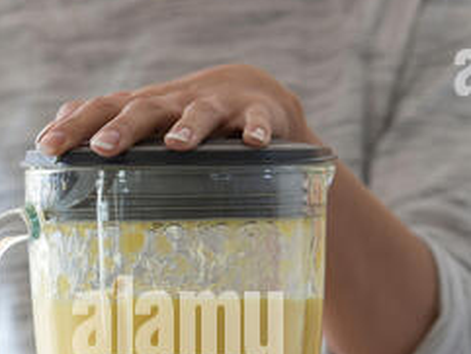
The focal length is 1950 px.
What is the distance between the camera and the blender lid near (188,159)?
96.2 centimeters.
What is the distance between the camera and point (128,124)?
96.7 centimeters.
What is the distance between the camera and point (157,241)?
98.6 centimeters.
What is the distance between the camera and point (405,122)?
144.8 centimeters.
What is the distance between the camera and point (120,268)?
99.1 centimeters.
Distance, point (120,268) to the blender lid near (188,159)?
6.9 centimeters or so.
